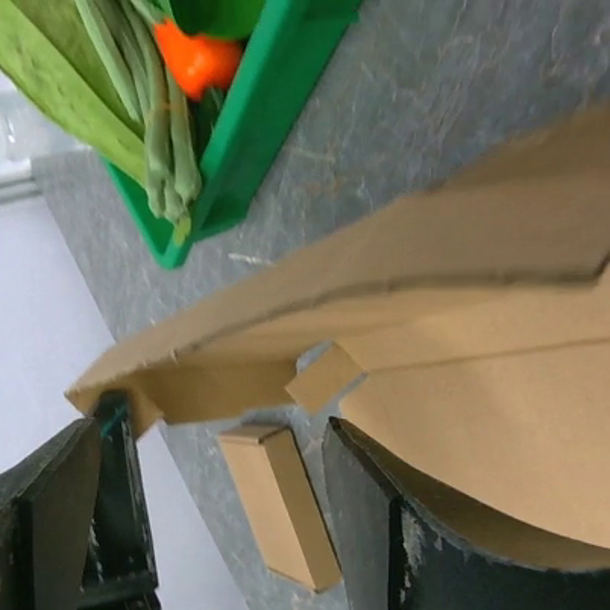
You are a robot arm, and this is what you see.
- Is the gap between the gripper fingertips and the carrot at pixel 202,61 larger than 0.54 m, measured in a straight line? (yes/no)
= No.
- right or left: where does the carrot at pixel 202,61 have to go to get to the green plastic crate at pixel 298,34?
= right
- The green plastic crate at pixel 298,34 is the goal; which way does the box at pixel 263,459 move relative to the camera: farther or closer?
= closer
- In the image, should the box at pixel 263,459 move up or down to reach the green plastic crate at pixel 298,34?
= up
- Can you tell if the box at pixel 263,459 is to the right of your hand? (yes/no)
= Yes.
